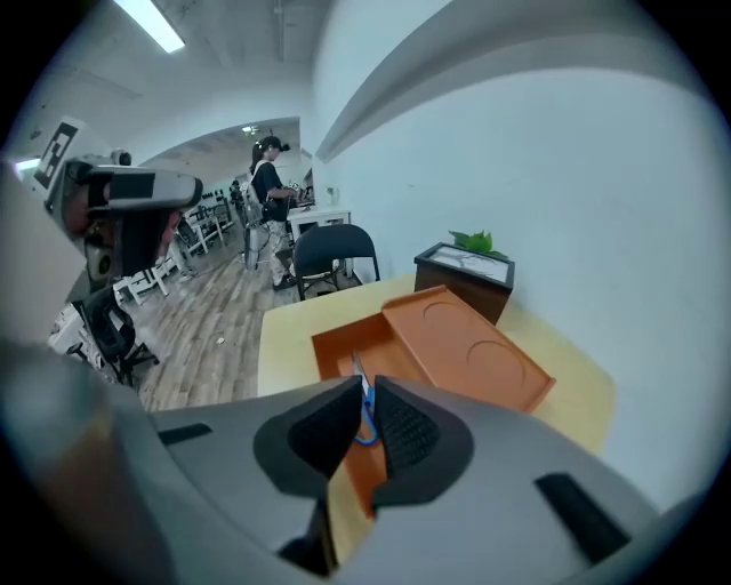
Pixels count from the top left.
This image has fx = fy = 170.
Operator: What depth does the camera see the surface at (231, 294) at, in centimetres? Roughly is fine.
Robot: Somewhere near 184 centimetres.
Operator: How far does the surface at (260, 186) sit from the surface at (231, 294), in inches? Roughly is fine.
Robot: About 53 inches, straight-line.
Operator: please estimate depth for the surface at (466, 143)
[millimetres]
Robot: 394 millimetres from the camera.
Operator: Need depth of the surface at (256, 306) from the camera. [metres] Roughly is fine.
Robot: Somewhere near 1.65 metres.
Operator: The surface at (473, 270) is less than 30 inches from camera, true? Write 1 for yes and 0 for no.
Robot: 1
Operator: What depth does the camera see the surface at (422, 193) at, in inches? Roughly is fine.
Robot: 26 inches.
